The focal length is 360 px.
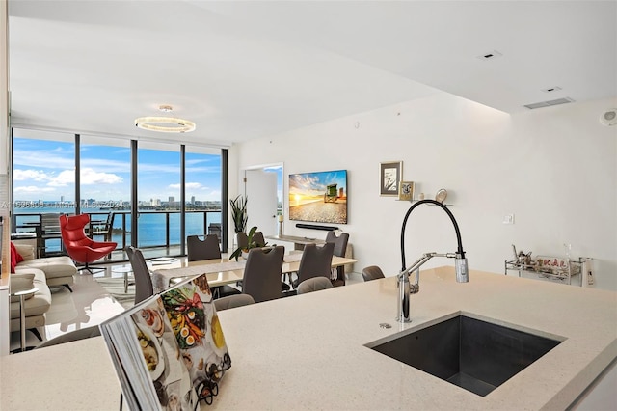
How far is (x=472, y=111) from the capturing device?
175 inches

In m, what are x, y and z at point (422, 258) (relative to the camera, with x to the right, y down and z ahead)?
(0.45, 0.21, 1.44)

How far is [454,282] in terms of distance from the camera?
224cm

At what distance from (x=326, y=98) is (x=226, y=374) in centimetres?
459

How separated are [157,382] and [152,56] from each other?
3689mm

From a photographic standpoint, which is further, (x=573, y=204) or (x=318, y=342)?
(x=573, y=204)

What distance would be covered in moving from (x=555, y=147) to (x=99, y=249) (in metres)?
7.04

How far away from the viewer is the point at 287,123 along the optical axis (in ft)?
22.4

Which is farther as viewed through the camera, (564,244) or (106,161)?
(106,161)

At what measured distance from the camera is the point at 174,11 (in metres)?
2.77

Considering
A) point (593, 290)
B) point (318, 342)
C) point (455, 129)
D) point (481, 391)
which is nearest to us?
point (318, 342)

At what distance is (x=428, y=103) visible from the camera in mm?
4934

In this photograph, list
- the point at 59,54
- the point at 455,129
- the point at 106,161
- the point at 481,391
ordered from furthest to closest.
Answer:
the point at 106,161
the point at 455,129
the point at 59,54
the point at 481,391

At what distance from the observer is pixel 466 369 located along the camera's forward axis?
161 centimetres

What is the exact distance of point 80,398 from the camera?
34.3 inches

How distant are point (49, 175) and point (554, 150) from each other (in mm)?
8383

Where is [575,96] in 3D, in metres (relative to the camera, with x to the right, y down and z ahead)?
(2.47, -1.01, 3.38)

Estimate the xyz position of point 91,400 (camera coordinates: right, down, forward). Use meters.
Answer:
(-0.52, 0.46, 0.86)

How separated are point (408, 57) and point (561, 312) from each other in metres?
1.83

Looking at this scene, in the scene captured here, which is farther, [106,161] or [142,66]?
[106,161]

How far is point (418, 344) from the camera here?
56.5 inches

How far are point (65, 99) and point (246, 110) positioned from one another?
2564 mm

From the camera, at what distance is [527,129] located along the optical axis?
3990 mm
